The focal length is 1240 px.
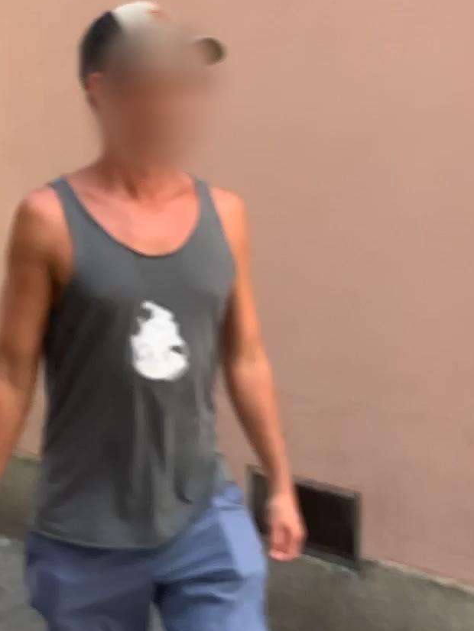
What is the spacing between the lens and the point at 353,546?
11.5 ft

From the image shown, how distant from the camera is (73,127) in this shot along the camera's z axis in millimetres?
4387

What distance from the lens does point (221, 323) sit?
2.48 metres

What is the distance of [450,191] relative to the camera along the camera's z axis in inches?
123

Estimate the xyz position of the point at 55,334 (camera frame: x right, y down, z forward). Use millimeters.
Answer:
(-338, 38, 2353)

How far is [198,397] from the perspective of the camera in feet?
7.92

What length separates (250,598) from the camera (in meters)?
2.39

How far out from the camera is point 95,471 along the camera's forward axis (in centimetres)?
235

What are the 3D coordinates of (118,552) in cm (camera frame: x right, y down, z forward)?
(-23, 45, 235)

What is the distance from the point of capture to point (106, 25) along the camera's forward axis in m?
2.25

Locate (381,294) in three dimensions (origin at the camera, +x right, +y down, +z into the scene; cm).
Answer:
(39, -6, 334)

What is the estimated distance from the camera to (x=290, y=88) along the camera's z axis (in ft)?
11.6
